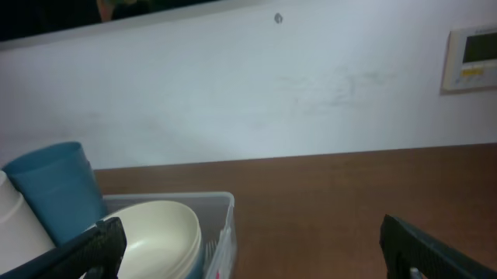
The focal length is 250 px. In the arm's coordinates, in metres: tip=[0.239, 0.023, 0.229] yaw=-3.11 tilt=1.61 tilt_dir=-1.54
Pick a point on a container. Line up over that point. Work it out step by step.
Container: at (211, 204)
Spot straight below the gripper: below the image
Gap right in the image: about -0.077 m
Gap up in the image: about 0.239 m
Image right, in the arm's axes = (cos(yaw), sin(yaw)) = (cos(-3.11), sin(-3.11)) = (-1.000, -0.032)
Image up, in the arm's axes = (-sin(yaw), cos(yaw)) = (0.032, -1.000)
Move = gap right * image right + gap up * image up = -0.077 * (-1.000, -0.032) + 0.239 * (0.032, -1.000) = (0.085, -0.237) m
Target = tip + move = (0.239, 0.023) + (0.085, -0.237) = (0.324, -0.214) m
Distance to move = sqrt(0.085^2 + (-0.237)^2) = 0.252 m
Lined up to begin with (within 0.02 m)? 0.252 >= 0.02, so no
